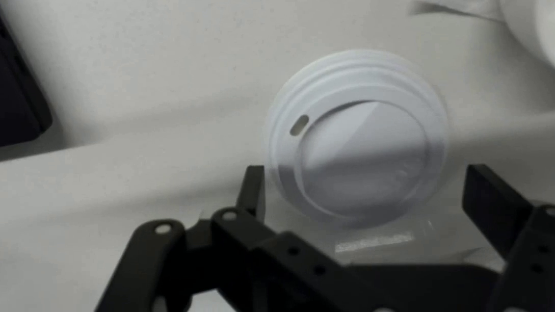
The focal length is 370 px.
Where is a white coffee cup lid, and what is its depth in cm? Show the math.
Location: (358, 119)
Endpoints: (266, 134), (447, 142)
Apparent span = √((447 - 266)² + (142 - 134)²) = 181 px
Real span ≈ 8.8 cm
Depth = focal length × real span / apparent span = 370 × 8.8 / 181 = 18.0 cm
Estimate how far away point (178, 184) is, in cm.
19.0
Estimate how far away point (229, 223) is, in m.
0.112
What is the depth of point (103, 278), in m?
0.216
